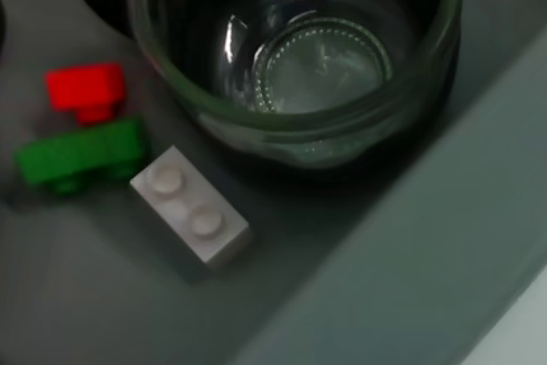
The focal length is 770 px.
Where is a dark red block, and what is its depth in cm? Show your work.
Position in the image: (88, 92)
Endpoints: (83, 66), (91, 124)
Size in the image = √((91 - 83)² + (124 - 66)²) = 59 px
Real size ≈ 1.6 cm
Distance from the camera = focal length · real size / size in the image = 770 · 1.6 / 59 = 20.9 cm
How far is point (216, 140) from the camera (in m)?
0.186
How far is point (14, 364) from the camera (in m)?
0.209
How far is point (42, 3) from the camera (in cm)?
23.4
